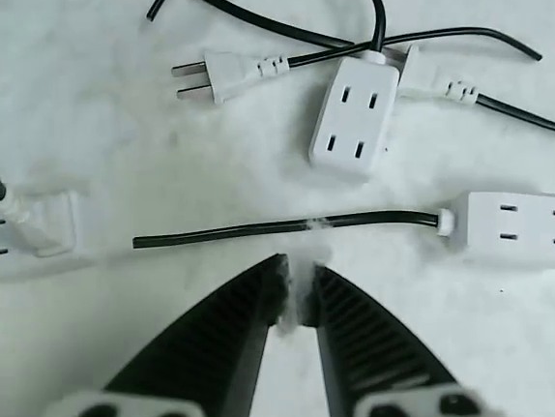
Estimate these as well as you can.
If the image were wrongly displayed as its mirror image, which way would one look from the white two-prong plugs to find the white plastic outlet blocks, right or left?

left

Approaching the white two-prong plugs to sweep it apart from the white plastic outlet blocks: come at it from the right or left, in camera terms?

right

